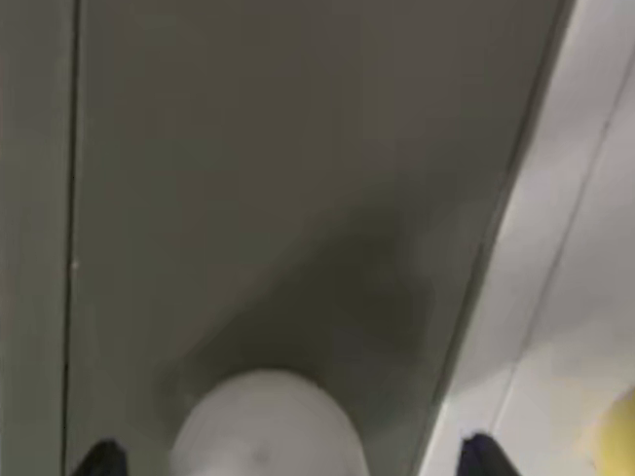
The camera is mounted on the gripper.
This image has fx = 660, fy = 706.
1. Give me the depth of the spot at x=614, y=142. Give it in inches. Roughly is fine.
Roughly 4 in
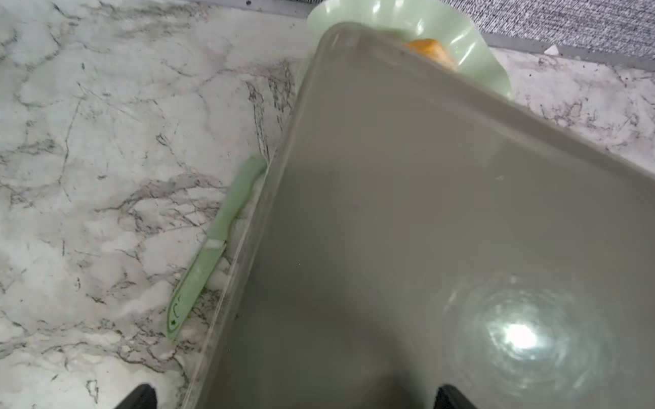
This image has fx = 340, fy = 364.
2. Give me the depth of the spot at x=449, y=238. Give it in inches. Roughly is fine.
Roughly 5 in
